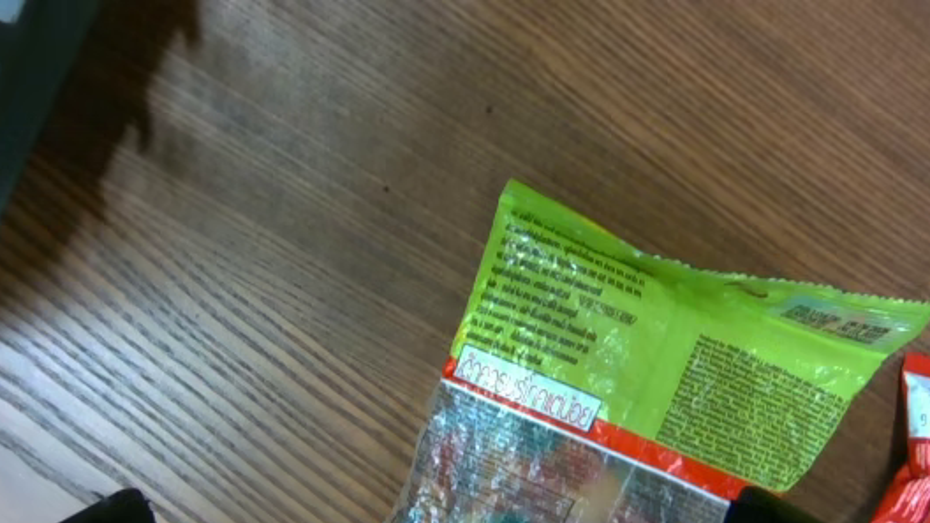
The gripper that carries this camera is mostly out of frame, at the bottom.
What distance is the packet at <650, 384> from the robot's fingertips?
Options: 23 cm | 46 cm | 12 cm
12 cm

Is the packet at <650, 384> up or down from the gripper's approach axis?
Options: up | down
down

